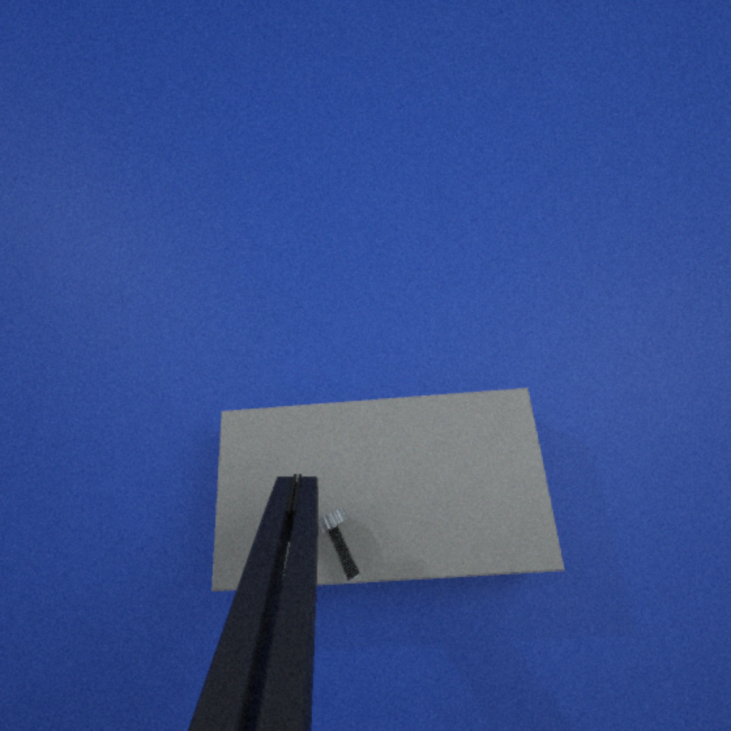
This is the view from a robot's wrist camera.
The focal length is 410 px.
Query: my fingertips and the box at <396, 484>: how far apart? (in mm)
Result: It's 44 millimeters.
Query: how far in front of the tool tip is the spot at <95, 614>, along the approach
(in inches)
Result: 0.3 inches in the pointing direction.
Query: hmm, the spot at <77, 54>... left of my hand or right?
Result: Left, judging by the image.
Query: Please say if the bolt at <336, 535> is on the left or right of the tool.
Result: That's right.
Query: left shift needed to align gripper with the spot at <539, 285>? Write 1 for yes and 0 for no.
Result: 0
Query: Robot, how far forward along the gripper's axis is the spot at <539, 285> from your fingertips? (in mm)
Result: Estimated 107 millimeters.
